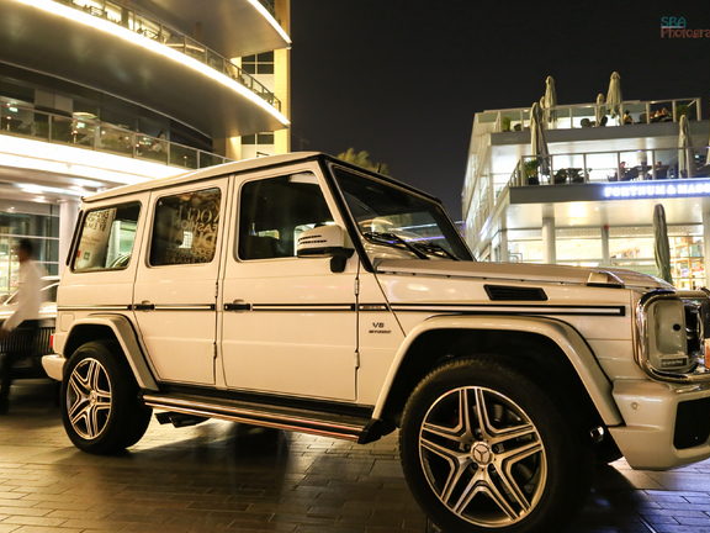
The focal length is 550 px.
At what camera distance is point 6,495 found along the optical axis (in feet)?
12.4

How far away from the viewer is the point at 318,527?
3.20 meters

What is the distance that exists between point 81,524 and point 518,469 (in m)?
2.56

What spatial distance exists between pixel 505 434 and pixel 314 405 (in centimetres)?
128

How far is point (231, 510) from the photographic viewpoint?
11.5ft

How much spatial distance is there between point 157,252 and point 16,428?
10.1 ft

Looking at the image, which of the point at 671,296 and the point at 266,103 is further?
the point at 266,103

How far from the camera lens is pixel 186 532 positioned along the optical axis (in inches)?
123

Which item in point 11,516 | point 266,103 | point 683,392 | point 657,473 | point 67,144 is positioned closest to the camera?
point 683,392

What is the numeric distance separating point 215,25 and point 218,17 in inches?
33.5

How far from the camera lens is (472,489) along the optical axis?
2.90 m

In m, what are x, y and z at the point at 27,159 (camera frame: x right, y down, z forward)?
(-10.43, -3.40, 17.35)

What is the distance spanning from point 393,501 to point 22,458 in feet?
10.9

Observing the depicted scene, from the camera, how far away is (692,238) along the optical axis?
891 inches

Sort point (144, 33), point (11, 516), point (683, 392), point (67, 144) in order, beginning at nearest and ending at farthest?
1. point (683, 392)
2. point (11, 516)
3. point (67, 144)
4. point (144, 33)

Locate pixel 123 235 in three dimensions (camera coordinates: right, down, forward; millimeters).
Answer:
(-2126, -289, 5013)

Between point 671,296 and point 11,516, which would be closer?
point 671,296

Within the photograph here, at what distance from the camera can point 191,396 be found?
4.22 meters

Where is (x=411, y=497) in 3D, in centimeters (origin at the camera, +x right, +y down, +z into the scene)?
(38, 159, 376)

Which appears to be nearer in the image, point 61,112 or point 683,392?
point 683,392

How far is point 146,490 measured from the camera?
153 inches

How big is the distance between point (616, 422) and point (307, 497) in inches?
82.8

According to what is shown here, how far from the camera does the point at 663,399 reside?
255 centimetres
